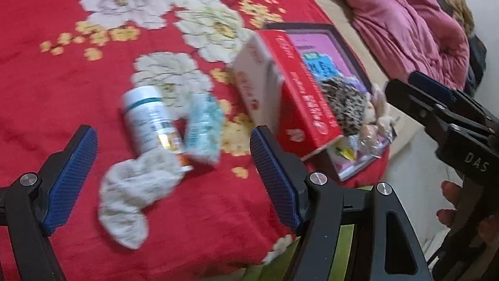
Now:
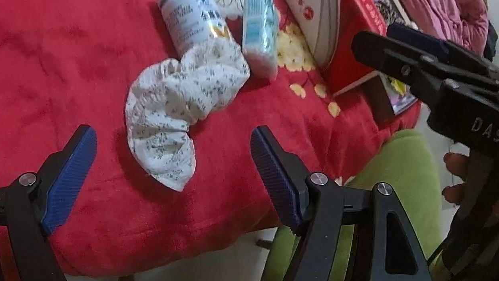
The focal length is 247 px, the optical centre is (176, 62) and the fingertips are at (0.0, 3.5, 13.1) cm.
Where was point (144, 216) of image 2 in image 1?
[113, 263]
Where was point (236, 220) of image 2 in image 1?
[183, 270]
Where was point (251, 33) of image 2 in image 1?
[191, 138]
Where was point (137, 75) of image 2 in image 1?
[107, 169]
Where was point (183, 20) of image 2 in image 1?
[139, 130]
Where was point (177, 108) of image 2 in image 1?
[129, 199]
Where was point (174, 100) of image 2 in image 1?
[127, 195]
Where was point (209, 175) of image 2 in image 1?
[159, 238]
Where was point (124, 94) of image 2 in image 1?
[98, 182]
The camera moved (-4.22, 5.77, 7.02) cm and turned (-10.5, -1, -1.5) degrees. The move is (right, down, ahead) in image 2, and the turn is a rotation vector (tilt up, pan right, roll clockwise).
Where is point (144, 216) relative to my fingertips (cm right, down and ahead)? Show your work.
Match in image 1: (113, 263)
Lens distortion: too large to triangulate
Depth by eye ≈ 15.0 cm
Right of the camera ≈ -2.3 cm
Down from the camera ≈ 10.8 cm
Offset = (right, down, depth) − fingertips = (-2.3, 10.8, 15.0) − (0.0, 3.5, 13.1) = (-2.3, 7.3, 1.9) cm
If I closed now, would that point be between the fingertips? no
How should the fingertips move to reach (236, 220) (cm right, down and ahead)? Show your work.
Match in image 1: (183, 270)
Lens distortion: too large to triangulate
Depth by eye ≈ 16.1 cm
Right of the camera ≈ 4.7 cm
Down from the camera ≈ 12.3 cm
Offset = (right, down, depth) − fingertips = (4.7, 12.3, 16.1) − (0.0, 3.5, 13.1) = (4.7, 8.8, 3.0) cm
If I closed now, would that point be between the fingertips? no
